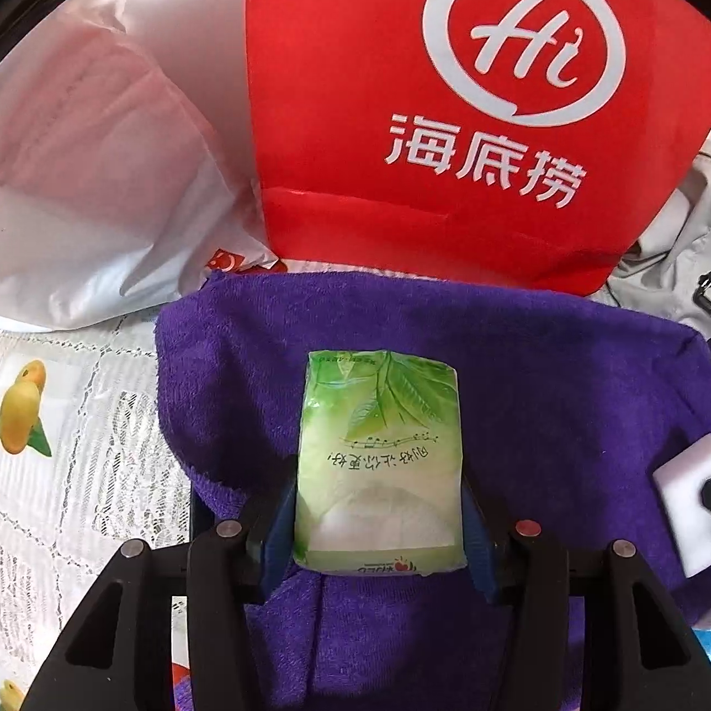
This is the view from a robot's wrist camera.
- distance camera the purple towel
Measure in inches.
- About 7.0 inches.
- What's the range from the camera to the red paper bag at (504,139) (inches)?
- About 4.5 inches.
- Tell me if the green tissue pack is wider than 1 inch.
- Yes.
- Tell me how far into the scene the green tissue pack sits, measured from the camera. Measure in inches.
- About 4.0 inches.
